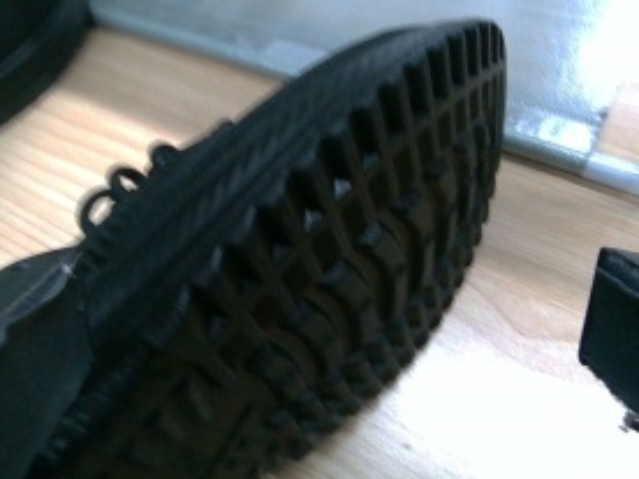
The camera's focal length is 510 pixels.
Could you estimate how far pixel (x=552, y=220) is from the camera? 206 millimeters
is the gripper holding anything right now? it doesn't look like it's gripping anything, though the left jaw overlaps the black shoe in view so it might be touching it.
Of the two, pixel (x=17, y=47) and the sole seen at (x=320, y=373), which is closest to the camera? the sole seen at (x=320, y=373)
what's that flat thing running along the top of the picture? it's a shiny, greyish sheet or panel with a pale edge, but i can't tell exactly what it is.
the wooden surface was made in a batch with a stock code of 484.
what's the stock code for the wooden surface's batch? 484
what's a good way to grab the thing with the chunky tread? close the jaws across its narrower width and grip firmly so it doesn't twist or slip.
